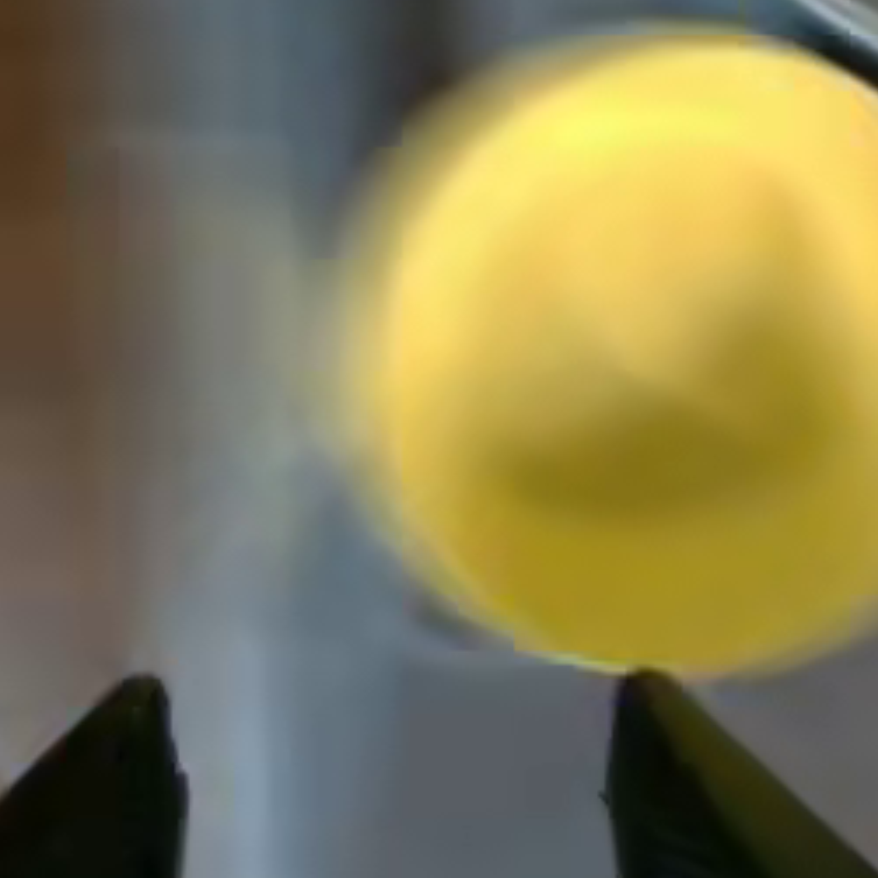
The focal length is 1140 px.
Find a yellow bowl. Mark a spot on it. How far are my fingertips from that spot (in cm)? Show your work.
Where the fingertips would meet: pixel (393, 734), depth ~ 9.5 cm
Yellow bowl: pixel (683, 348), depth ~ 25.1 cm
Forward = object depth - fingertip depth = 25.1 - 9.5 = 15.6 cm
Right of the fingertips ~ 6.2 cm
Down from the fingertips ~ -3.0 cm
Straight-line distance = sqrt(forward**2 + right**2 + down**2) = sqrt(15.6**2 + 6.2**2 + (-3.0)**2) = 17.1 cm
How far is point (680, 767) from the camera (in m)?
0.07
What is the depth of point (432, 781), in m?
0.30
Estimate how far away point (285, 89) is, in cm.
26.0
